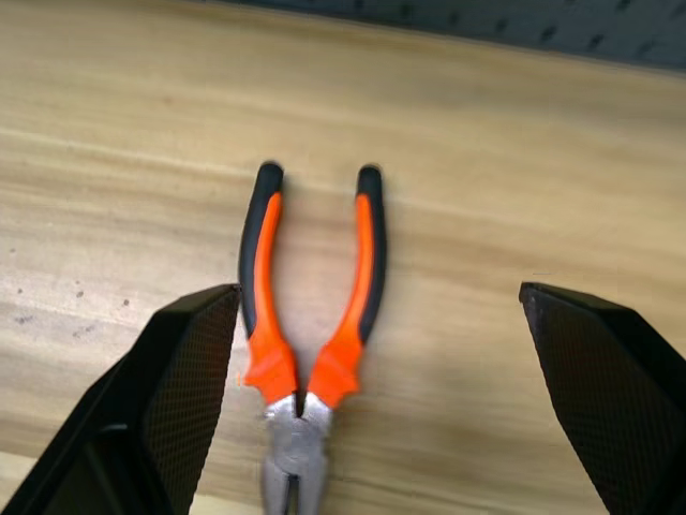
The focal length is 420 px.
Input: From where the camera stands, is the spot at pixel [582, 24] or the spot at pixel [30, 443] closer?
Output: spot at pixel [30, 443]
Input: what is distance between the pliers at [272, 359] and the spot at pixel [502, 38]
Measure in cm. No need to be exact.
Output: 21
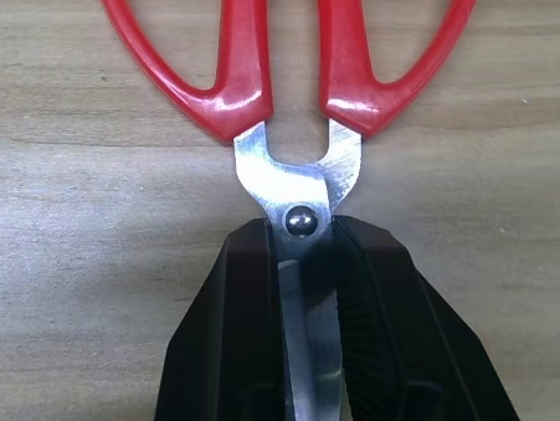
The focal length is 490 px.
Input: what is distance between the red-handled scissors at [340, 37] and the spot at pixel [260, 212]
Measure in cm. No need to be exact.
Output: 4
